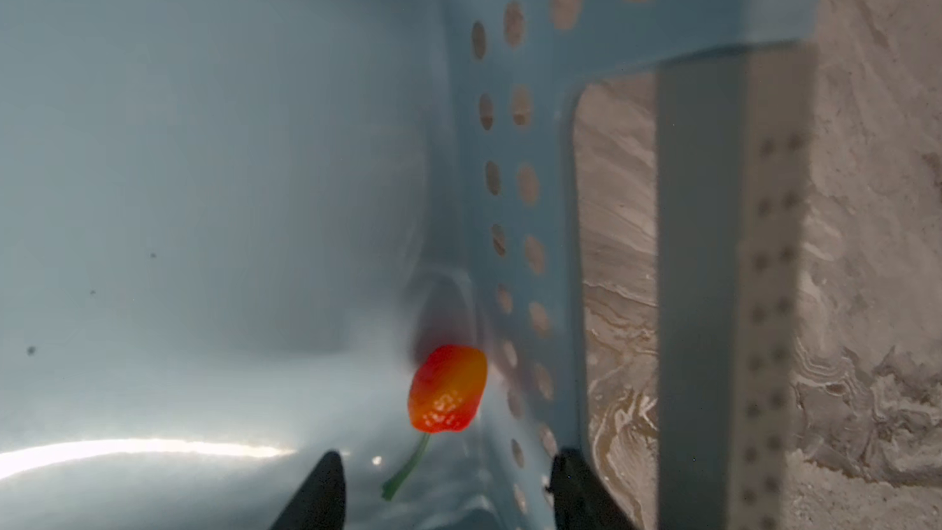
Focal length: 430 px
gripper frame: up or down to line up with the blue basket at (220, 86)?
Up
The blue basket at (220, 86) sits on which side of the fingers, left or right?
Left
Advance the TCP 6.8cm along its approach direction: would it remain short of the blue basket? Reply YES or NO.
NO
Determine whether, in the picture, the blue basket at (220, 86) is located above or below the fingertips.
Above
